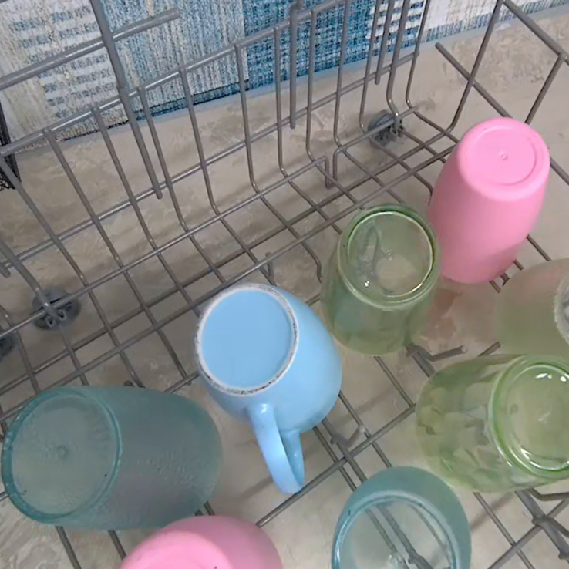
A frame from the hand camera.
> Vertically in the frame, which direction is the light-blue mug from the pink cup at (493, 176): down or up?
down
> From this view, does the pink cup appear wider than 2in? Write 1 for yes and 0 for no.
1
> in this photo, which way does the light-blue mug have to slide to end up at the pink cup: right or left?
right
